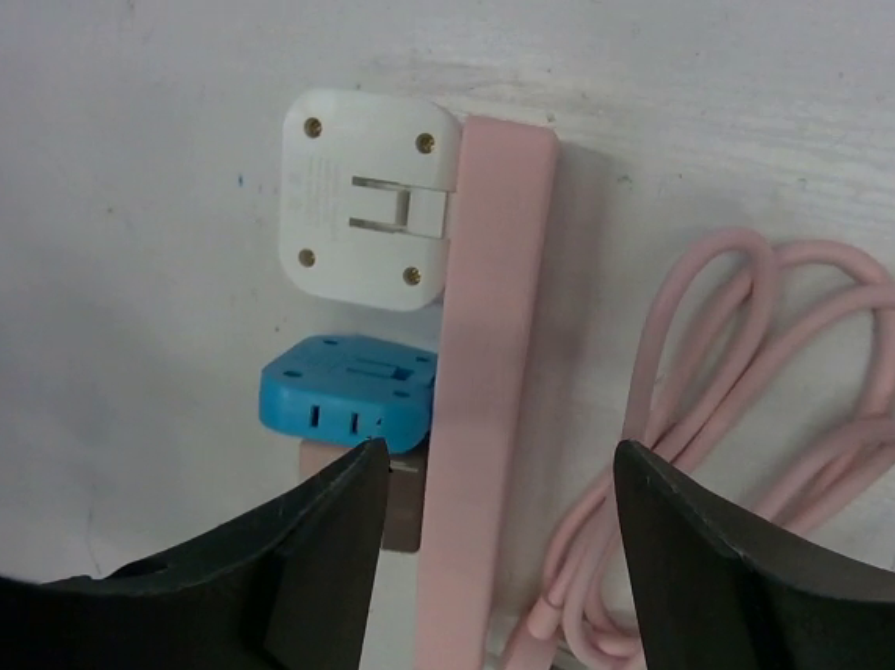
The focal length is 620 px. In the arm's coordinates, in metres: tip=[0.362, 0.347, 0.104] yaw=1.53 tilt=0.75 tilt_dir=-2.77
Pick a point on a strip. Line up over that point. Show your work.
Strip: at (486, 390)
Spot straight below the gripper: (584, 386)
Gap right in the image ≈ -0.021 m
Gap up in the image ≈ 0.005 m
Image right, in the arm's axes = (cos(yaw), sin(yaw)) = (cos(1.53), sin(1.53)) = (0.041, 0.999)
Image up, in the arm's axes = (-sin(yaw), cos(yaw)) = (-0.999, 0.041)
Move = gap right * image right + gap up * image up = -0.021 * (0.041, 0.999) + 0.005 * (-0.999, 0.041) = (-0.006, -0.021) m
Target = tip + move = (0.362, 0.347) + (-0.006, -0.021) = (0.356, 0.326) m
Length of the move = sqrt((-0.006)^2 + (-0.021)^2) = 0.022 m
Lined up already (within 0.02 m)? 0.022 >= 0.02, so no
